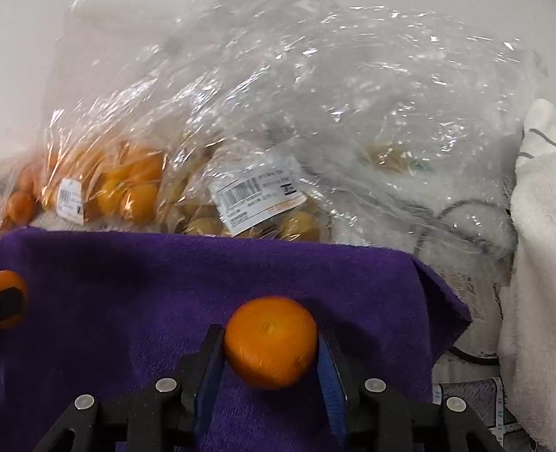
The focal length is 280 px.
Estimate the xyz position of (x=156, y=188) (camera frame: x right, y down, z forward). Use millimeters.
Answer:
(-95, -31, 204)

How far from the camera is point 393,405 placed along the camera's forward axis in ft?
0.196

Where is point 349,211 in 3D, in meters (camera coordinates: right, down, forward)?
(0.041, -0.009, 0.155)

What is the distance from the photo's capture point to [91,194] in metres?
0.195

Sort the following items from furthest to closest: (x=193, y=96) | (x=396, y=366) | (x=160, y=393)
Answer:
(x=193, y=96)
(x=396, y=366)
(x=160, y=393)

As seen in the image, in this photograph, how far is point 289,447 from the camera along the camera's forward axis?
3.73 inches

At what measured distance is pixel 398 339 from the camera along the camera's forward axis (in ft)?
0.337

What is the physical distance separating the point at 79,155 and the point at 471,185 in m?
0.346

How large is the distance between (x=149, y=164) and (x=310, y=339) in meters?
0.188

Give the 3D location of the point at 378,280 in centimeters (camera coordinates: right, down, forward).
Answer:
(4.6, 2.4, 11.9)

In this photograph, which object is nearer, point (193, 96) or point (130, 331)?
point (130, 331)

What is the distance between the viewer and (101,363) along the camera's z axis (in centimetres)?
12.5

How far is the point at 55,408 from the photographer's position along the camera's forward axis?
101 millimetres

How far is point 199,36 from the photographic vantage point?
178 mm

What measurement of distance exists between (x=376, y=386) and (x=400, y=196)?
0.139 m

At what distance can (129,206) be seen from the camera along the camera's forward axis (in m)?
0.196

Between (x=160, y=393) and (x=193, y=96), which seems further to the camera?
(x=193, y=96)

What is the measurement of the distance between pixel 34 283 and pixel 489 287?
1.084 feet

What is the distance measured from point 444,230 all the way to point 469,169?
0.055m

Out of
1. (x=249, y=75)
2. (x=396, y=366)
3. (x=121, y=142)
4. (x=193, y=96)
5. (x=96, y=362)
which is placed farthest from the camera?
(x=121, y=142)

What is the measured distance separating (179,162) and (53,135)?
173 millimetres

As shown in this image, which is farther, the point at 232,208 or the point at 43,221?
the point at 43,221

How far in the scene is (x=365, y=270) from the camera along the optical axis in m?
0.121
